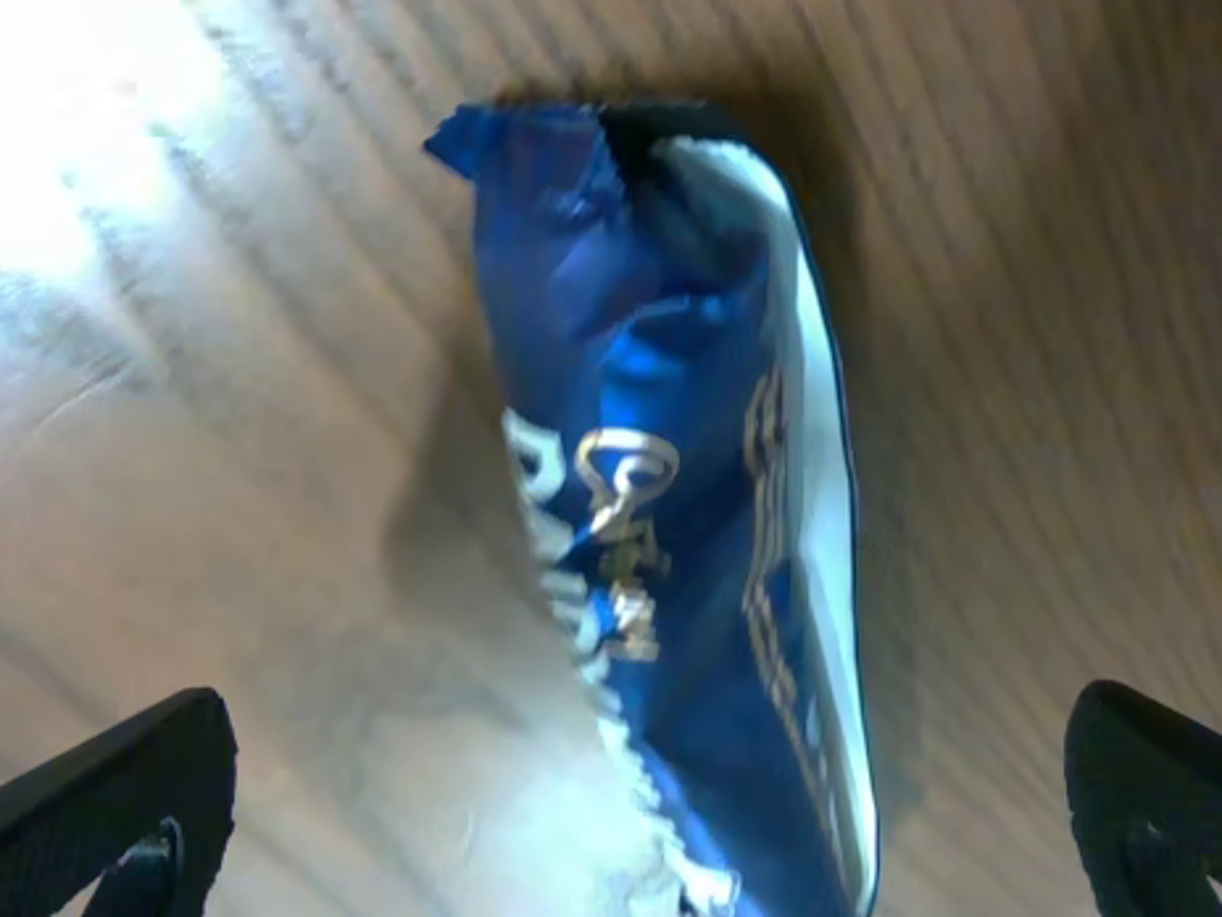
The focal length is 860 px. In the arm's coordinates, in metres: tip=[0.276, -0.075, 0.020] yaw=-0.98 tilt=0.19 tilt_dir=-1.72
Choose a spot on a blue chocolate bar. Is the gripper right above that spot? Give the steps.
Blue chocolate bar: pixel (675, 425)
Spot straight below the gripper: (624, 700)
Gap right in the image ~ 0.005 m
Gap up in the image ~ 0.038 m
Image right, in the arm's axes = (cos(yaw), sin(yaw)) = (cos(-0.98), sin(-0.98)) = (0.557, -0.830)
Image up, in the arm's axes = (-sin(yaw), cos(yaw)) = (0.830, 0.557)
Move = gap right * image right + gap up * image up = 0.005 * (0.557, -0.830) + 0.038 * (0.830, 0.557) = (0.034, 0.017) m
Goal = tip + move = (0.276, -0.075) + (0.034, 0.017) = (0.310, -0.058) m
Distance to move = sqrt(0.034**2 + 0.017**2) = 0.038 m
Lined up (within 0.02 m)? 0.038 >= 0.02, so no
